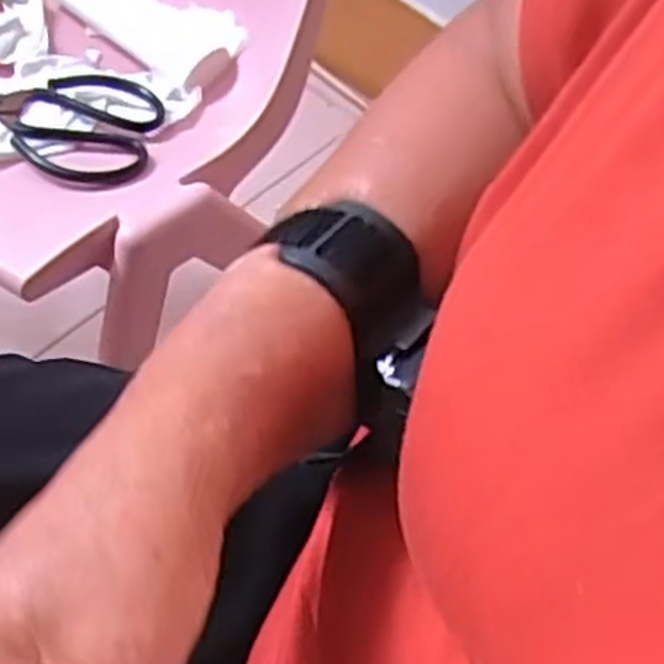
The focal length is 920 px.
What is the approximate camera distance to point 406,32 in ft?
3.702

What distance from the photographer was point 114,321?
0.610 meters

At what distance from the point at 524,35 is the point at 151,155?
374 millimetres

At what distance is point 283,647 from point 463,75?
8.45 inches

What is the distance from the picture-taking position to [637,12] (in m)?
0.238

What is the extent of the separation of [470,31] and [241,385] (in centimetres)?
17.3

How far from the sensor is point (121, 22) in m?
0.748

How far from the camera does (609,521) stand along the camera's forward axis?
19.4cm

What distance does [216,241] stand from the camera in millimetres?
631

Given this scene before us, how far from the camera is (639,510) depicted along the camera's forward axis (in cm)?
19.0

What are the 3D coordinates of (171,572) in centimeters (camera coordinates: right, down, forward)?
(-3.9, 5.9, 21.7)

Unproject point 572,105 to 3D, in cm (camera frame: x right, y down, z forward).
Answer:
(5.8, -5.5, 24.6)

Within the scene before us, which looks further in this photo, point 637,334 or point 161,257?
point 161,257

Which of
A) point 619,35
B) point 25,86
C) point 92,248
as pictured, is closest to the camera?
point 619,35

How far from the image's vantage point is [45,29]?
28.12 inches

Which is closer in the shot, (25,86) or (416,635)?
(416,635)

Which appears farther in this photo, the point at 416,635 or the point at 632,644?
the point at 416,635

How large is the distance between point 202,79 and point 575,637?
57.9cm

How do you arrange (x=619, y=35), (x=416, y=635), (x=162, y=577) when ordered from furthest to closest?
(x=416, y=635), (x=619, y=35), (x=162, y=577)

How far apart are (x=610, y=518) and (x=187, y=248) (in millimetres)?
457

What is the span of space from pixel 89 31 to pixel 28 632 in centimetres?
63.6

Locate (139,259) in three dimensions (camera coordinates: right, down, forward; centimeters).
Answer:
(-12.5, -4.7, 59.2)

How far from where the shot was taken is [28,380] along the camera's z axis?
0.357 metres
